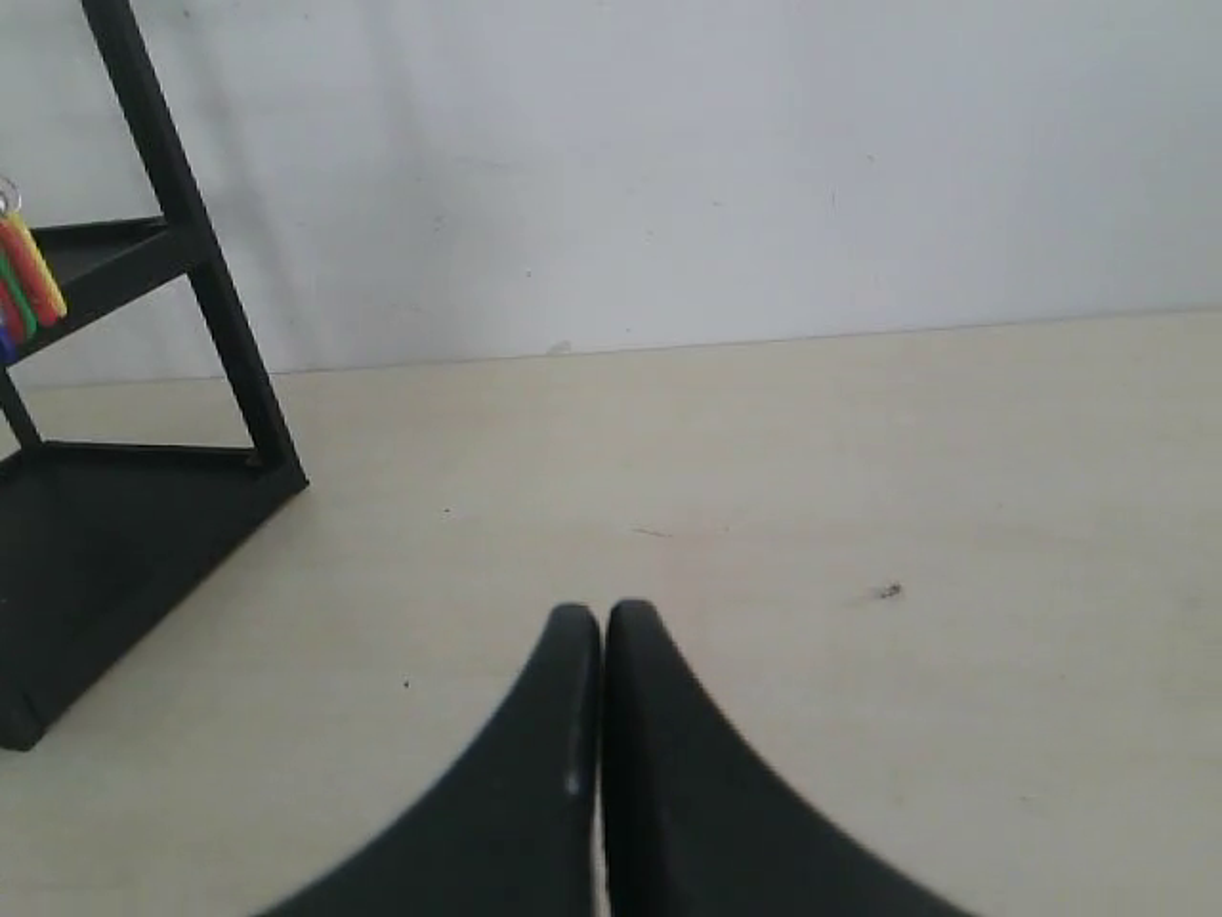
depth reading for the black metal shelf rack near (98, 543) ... 22 inches
